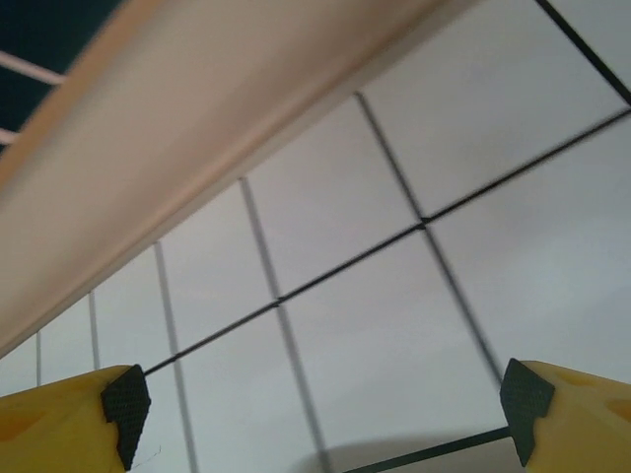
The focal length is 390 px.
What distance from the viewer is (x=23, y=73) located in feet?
0.67

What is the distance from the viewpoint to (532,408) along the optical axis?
0.08m

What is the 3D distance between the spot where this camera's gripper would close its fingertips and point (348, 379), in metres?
0.12

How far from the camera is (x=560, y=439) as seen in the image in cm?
7.2

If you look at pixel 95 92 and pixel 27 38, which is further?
pixel 95 92

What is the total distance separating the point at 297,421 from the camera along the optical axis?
218 millimetres

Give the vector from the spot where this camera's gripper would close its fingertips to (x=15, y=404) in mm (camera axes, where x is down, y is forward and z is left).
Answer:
(-4, -22, 57)

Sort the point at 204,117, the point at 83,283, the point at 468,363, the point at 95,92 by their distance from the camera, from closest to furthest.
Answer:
the point at 468,363, the point at 95,92, the point at 204,117, the point at 83,283

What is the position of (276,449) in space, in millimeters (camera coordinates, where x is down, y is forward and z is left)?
(120, 222, 22)

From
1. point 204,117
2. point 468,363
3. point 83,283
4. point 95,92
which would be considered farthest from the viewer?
point 83,283

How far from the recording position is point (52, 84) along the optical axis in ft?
0.69

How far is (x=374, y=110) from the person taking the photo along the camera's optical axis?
23.3 centimetres

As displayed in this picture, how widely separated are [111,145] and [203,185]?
70 millimetres

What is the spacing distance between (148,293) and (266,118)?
0.17m

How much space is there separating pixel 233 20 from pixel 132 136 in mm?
102

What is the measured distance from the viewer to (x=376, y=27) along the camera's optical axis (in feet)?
0.77

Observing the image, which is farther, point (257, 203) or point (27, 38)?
point (257, 203)

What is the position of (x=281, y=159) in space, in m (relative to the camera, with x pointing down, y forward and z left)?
(-0.056, 0.265, 0.023)

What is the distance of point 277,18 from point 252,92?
0.05m

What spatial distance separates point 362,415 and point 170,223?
8.44 inches

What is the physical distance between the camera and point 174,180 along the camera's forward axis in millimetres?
302

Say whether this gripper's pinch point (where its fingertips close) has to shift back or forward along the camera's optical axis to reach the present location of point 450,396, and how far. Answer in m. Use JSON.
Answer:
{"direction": "forward", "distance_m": 0.085}

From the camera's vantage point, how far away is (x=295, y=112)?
265 mm

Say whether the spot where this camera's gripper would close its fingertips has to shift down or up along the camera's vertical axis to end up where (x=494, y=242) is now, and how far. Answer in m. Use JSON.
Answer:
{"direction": "up", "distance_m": 0.033}

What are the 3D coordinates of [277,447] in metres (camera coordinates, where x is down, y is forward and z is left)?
(0.119, 0.222, 0.022)

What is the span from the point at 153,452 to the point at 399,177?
0.833ft

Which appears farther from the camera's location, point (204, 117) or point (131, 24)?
point (204, 117)
